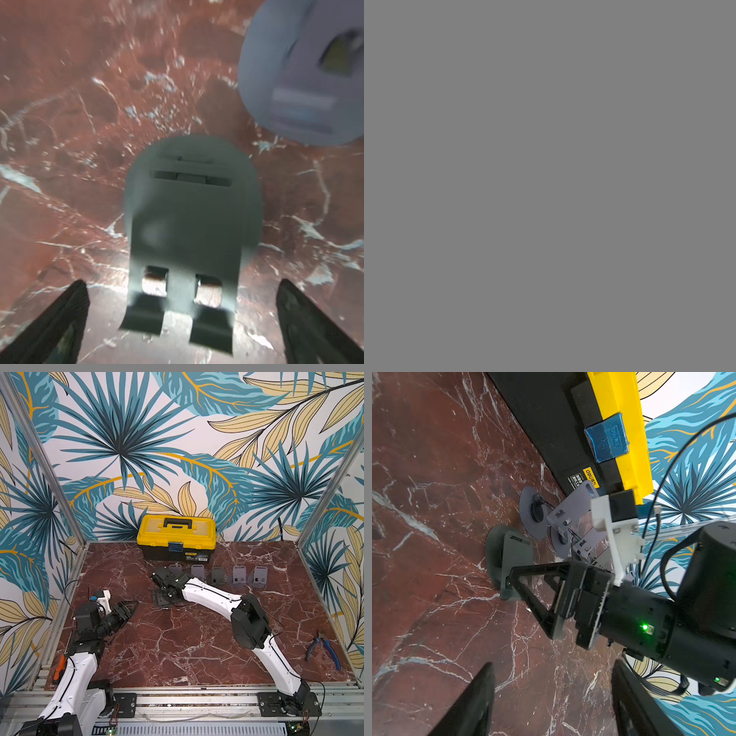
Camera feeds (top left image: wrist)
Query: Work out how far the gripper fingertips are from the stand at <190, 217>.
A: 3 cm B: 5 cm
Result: A
